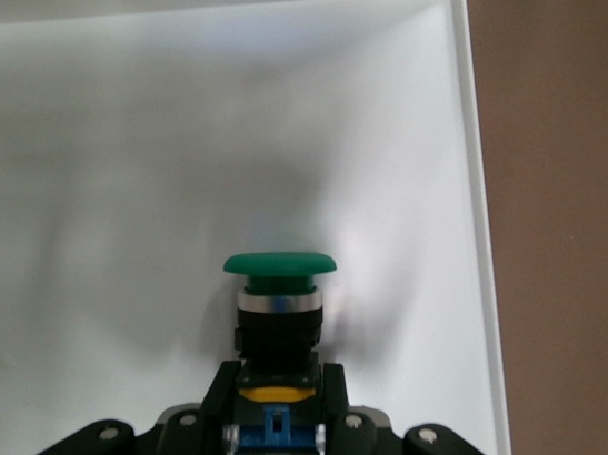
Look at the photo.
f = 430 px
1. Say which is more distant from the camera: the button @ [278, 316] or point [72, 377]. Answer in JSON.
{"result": "point [72, 377]"}
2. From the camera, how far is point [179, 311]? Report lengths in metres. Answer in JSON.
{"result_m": 0.174}
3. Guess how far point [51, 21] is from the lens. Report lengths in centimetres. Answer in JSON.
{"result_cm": 16.9}
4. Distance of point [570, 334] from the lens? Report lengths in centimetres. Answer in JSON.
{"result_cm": 18.2}
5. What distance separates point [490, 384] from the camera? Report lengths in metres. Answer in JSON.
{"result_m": 0.180}
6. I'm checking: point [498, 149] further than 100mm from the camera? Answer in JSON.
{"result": true}
